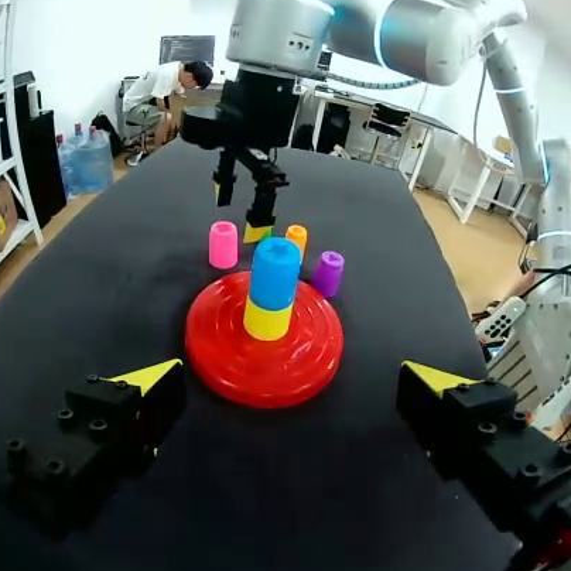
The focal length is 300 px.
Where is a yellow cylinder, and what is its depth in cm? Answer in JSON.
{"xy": [266, 327], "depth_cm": 28.0}
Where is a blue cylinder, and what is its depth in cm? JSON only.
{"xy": [279, 257], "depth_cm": 24.2}
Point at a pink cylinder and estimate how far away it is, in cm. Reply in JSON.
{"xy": [222, 236], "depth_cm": 37.6}
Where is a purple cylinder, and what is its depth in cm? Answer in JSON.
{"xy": [328, 272], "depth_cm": 36.8}
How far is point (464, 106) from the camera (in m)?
2.454
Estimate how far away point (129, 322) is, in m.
0.300
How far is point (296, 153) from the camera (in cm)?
84.9
